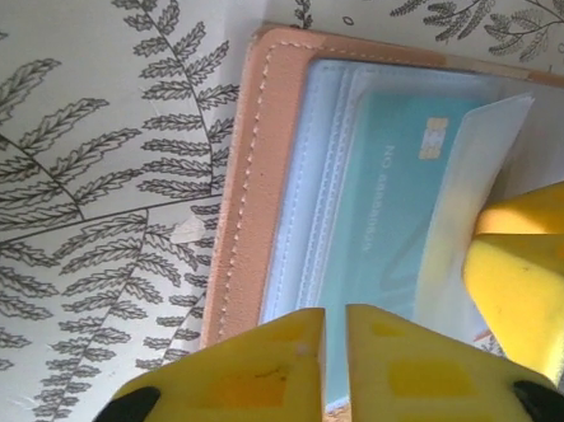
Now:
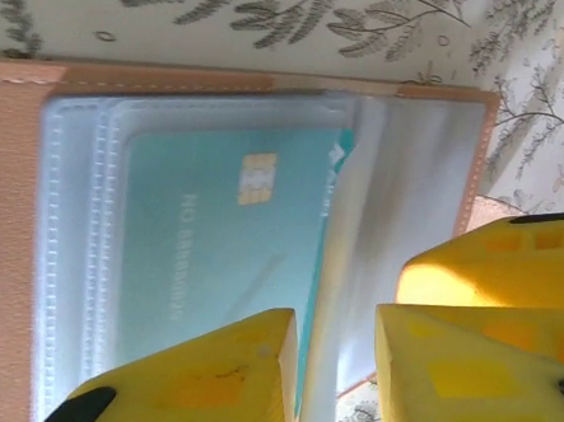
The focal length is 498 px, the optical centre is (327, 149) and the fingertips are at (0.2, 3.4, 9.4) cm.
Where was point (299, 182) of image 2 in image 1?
[458, 145]
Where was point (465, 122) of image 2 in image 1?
out of view
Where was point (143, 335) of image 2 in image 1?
[343, 260]
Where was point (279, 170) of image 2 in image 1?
[447, 134]
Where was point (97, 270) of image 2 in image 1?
[325, 200]
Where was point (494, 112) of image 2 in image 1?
out of view
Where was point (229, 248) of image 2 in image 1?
[406, 195]
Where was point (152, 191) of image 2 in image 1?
[368, 140]
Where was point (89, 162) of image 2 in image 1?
[333, 111]
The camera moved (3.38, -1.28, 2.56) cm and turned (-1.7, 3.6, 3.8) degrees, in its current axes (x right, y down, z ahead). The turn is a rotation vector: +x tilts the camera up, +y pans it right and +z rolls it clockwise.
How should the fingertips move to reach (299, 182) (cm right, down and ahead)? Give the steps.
Same point in image 1: (458, 145)
Lens distortion: small
With the camera's turn undone = (458, 145) rotated by (1.7, -3.6, -3.8) degrees = (424, 123)
Shift in x = 424 - 299 = 125 px
Pixels from centre = 424 - 327 = 97 px
Depth = (focal length * move right - pixels from centre * move ahead) / shift = (498 * 3.38 - 97 * 2.56) / 125 = (1683.24 - 248.32) / 125 = 1434.92 / 125 = 11.5 cm
Right of the camera = (x - centre x) * depth / focal length = (299 - 327) * 11.5 / 498 = -0.6 cm
Down from the camera = (y - centre y) * depth / focal length = (182 - 149) * 11.5 / 498 = 0.8 cm
From the fingertips = (right, down, depth) - fingertips = (-0.6, 0.8, 11.5) - (0.2, 3.4, 9.4) = (-0.8, -2.6, 2.1) cm
If I closed now, would that point be between the fingertips? no
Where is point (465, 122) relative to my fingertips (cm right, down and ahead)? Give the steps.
Same point in image 1: out of view, so can't triangulate
Estimated depth: about 16.0 cm
Right of the camera = (x - centre x) * depth / focal length = (465 - 327) * 16.0 / 498 = 4.4 cm
Down from the camera = (y - centre y) * depth / focal length = (122 - 149) * 16.0 / 498 = -0.9 cm
From the fingertips = (right, down, depth) - fingertips = (4.4, -0.9, 16.0) - (0.2, 3.4, 9.4) = (4.2, -4.3, 6.6) cm
If I closed now, would that point be between the fingertips? no
